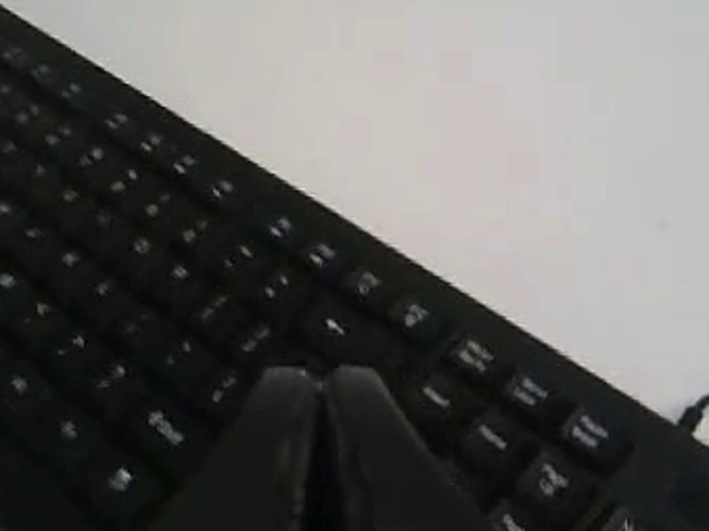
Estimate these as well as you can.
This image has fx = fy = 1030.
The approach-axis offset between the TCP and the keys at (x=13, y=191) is 244 millimeters.
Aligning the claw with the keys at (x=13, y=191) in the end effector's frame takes 101 millimeters to the left and 47 millimeters down.
